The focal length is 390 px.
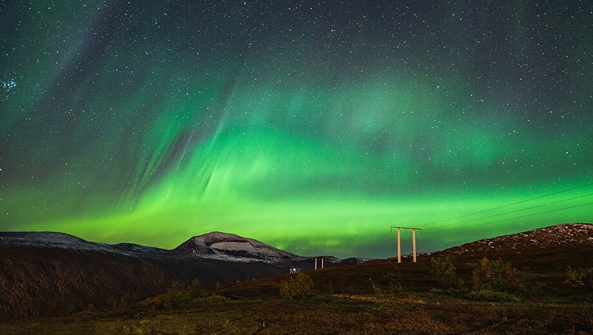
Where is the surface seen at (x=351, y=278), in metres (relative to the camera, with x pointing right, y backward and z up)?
(9.19, -65.06, -18.55)

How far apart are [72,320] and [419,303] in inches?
989

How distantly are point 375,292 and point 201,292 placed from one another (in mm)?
22155

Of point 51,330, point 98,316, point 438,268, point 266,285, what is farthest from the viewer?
point 266,285

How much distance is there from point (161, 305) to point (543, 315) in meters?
36.3

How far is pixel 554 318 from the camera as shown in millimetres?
16406

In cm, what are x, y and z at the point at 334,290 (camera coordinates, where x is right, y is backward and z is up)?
(494, -5106, -1607)

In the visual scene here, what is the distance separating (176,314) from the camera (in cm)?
2903

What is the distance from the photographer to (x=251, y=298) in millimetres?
45219

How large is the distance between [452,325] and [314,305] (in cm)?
1475

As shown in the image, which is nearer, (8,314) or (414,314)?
(414,314)

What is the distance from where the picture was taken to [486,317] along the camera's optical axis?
1869 cm

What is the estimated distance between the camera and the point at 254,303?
36781mm

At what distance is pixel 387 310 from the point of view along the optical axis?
79.4 feet

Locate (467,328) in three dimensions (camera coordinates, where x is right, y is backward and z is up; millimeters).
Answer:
(7314, -16672, -6873)

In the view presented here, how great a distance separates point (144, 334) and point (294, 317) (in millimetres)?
8352

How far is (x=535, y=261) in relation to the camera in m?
70.6

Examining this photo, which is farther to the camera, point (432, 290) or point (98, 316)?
point (432, 290)

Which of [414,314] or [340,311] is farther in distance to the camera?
[340,311]

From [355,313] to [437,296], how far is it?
54.2 ft

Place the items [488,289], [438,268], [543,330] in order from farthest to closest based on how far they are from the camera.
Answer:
[438,268], [488,289], [543,330]

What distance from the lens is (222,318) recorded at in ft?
81.0

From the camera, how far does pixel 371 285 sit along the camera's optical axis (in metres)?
53.3
